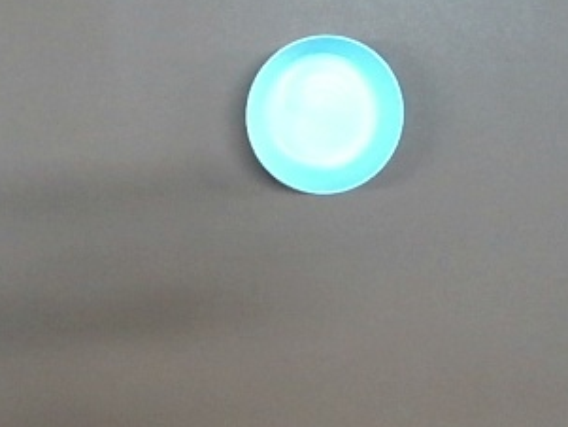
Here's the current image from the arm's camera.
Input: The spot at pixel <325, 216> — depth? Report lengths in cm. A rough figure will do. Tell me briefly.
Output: Roughly 62 cm from the viewpoint.
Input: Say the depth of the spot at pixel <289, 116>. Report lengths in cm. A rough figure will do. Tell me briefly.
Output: It's 60 cm away.
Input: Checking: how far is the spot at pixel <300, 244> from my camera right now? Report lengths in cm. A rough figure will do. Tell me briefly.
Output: Approximately 62 cm.
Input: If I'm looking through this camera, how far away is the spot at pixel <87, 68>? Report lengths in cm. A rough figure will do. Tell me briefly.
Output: The camera is 59 cm from the spot at pixel <87, 68>.
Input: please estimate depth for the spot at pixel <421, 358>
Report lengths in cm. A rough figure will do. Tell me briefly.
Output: Maybe 64 cm.
